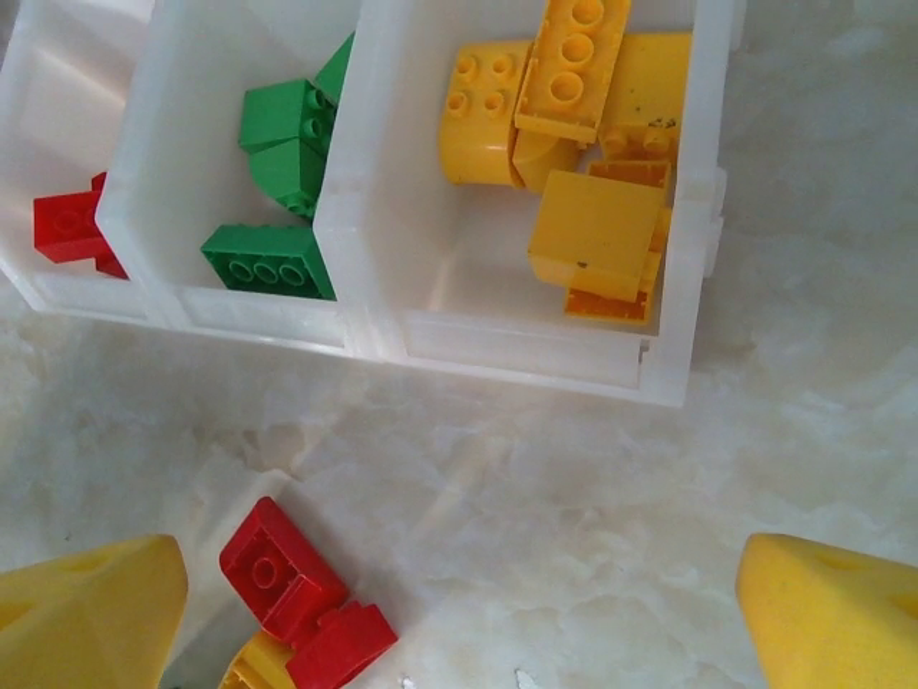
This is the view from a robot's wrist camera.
How far away is the red lego seen at x=276, y=570 from the hand's fingertips (centimetres)? roughly 18.7 cm
Alignment to the orange lego seen at x=578, y=42, two components please: lateral and vertical. (in centimetres) Jog 4.5 cm to the right and 8.5 cm up.
Given the gripper's current pointing direction, how far ahead of the fingertips is the orange lego seen at x=578, y=42 (centimetres)? 17.3 cm forward.
